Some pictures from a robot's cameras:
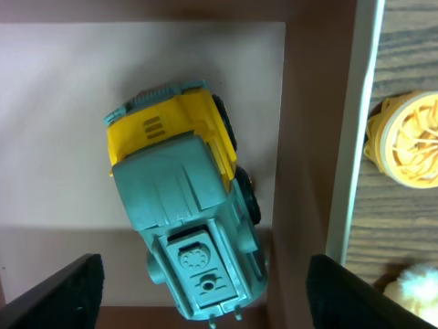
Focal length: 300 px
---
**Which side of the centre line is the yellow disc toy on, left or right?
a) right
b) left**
a

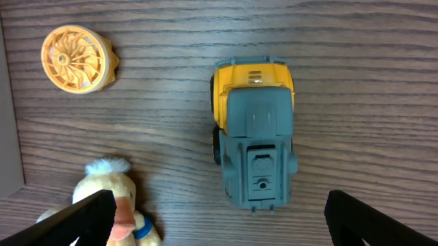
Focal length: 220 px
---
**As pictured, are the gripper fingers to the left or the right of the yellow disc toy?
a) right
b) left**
a

